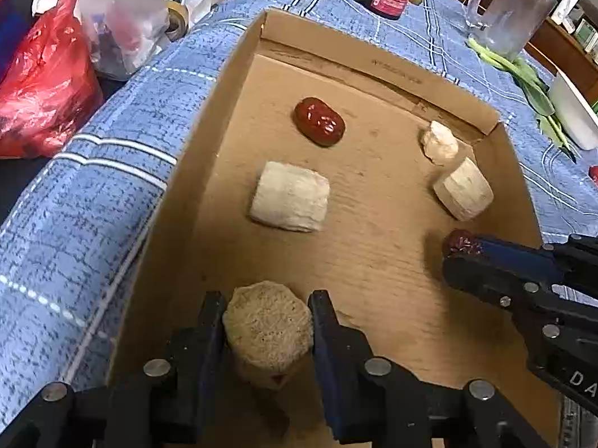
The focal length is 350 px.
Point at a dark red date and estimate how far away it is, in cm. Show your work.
Location: (314, 119)
Endpoints: (297, 104), (340, 140)
Apparent size = sqrt((340 - 297)^2 + (140 - 104)^2) = 56 px
Real size: about 3.1 cm
Depth = focal length * real size / apparent size = 350 * 3.1 / 56 = 19.4 cm
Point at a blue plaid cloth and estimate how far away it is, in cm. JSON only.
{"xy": [35, 315], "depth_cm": 10.5}
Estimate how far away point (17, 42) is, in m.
0.405
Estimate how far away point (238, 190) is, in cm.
16.6
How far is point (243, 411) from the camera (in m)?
0.115
